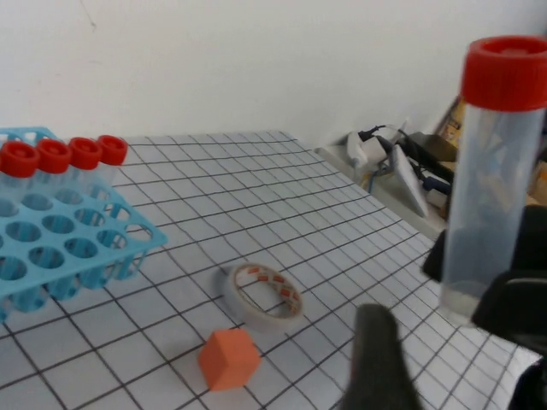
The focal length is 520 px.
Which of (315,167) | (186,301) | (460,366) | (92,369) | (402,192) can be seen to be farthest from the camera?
(402,192)

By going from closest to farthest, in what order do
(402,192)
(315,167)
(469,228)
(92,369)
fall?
(469,228)
(92,369)
(315,167)
(402,192)

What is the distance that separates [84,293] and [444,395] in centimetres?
38.3

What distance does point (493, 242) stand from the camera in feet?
0.69

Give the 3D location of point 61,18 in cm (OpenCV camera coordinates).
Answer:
(-22.5, -20.2, 55.0)

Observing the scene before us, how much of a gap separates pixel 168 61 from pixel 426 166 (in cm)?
93.6

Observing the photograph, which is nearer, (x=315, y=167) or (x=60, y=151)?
(x=60, y=151)

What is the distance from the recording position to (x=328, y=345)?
21.25 inches

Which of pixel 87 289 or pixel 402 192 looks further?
pixel 402 192

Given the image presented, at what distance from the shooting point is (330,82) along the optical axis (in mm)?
1063

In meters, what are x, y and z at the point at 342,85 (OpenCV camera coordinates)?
(0.143, -0.266, 1.112)

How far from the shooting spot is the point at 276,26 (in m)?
0.82

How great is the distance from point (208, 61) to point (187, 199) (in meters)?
0.22

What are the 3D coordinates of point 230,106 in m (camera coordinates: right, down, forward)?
(-0.075, -0.172, 0.860)

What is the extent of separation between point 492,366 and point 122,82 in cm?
58.7

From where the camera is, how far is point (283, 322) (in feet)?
1.68

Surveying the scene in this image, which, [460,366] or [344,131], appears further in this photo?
[344,131]

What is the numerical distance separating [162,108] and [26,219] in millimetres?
362

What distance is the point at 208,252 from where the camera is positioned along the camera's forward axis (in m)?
0.58

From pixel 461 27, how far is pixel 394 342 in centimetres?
147.3

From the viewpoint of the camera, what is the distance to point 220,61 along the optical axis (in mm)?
774

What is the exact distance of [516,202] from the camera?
0.671 feet

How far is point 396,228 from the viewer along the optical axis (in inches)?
35.49
